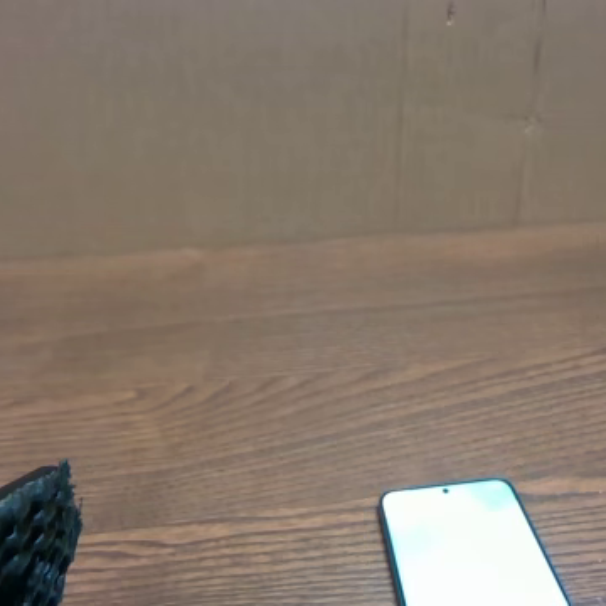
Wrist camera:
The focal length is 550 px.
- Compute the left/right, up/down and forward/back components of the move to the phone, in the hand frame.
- 6.4 cm right, 15.5 cm down and 11.2 cm forward in the hand's frame.
